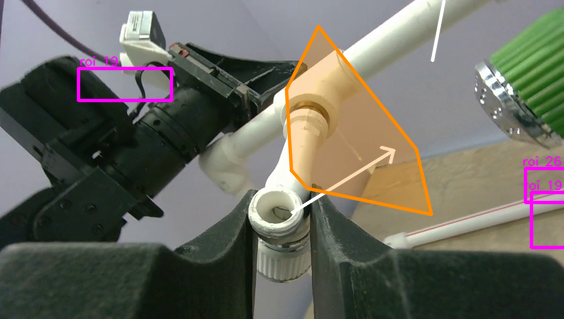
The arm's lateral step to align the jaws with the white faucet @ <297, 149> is 7 mm right.
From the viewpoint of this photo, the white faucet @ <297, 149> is 155 mm away.
